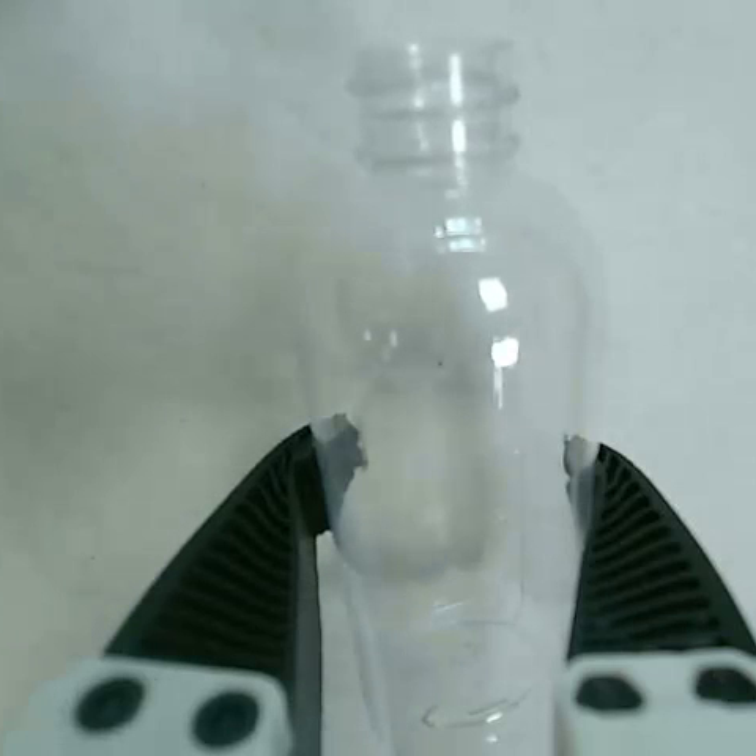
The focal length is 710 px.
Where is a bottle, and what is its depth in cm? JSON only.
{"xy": [448, 334], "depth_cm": 14.0}
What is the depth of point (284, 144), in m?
0.13
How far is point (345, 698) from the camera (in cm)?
16.3
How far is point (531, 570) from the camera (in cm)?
15.9
